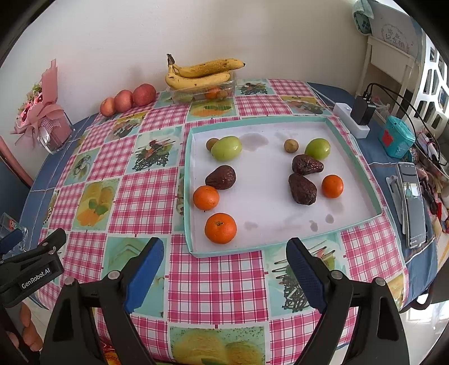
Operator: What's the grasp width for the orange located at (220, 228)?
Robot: Looks like 3.8 centimetres.
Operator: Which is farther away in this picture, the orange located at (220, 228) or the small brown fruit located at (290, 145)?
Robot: The small brown fruit, I'd say.
